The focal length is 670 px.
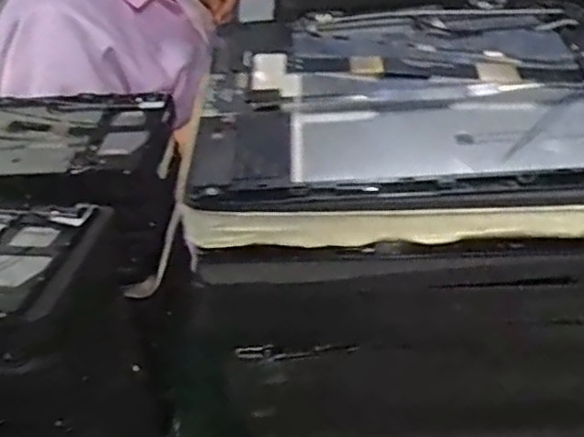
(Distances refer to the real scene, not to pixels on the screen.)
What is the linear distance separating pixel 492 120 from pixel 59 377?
305 mm

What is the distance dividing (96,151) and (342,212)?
37.7 cm

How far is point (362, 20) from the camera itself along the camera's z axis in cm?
37.9

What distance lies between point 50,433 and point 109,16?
60.6cm

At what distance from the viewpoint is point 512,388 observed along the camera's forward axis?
35.3 cm

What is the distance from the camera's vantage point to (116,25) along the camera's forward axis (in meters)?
0.90

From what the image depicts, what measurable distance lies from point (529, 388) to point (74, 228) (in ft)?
1.08

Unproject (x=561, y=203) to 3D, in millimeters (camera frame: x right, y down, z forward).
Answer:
(108, -6, 275)

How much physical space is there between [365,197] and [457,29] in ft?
0.48

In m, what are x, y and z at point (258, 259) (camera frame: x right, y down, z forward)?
(-0.015, 0.018, 0.292)

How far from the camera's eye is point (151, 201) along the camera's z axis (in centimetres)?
59.7

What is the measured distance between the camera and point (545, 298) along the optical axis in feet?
1.00

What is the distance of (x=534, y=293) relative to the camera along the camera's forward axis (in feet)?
0.99

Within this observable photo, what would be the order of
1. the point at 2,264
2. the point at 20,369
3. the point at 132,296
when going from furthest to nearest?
the point at 132,296
the point at 2,264
the point at 20,369

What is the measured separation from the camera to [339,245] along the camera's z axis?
0.29 meters

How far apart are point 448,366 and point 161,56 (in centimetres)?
68.8

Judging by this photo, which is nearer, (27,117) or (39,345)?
(39,345)

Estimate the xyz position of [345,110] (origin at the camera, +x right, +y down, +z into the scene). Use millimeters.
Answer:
(25, -52, 321)

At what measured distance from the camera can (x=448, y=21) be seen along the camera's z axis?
37.4 centimetres

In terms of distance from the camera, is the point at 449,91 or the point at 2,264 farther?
the point at 2,264

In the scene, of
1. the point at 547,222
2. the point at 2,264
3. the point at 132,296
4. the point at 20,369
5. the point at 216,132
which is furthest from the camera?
the point at 132,296

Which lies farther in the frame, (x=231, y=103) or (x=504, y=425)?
(x=504, y=425)

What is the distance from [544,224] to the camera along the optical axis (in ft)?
0.91
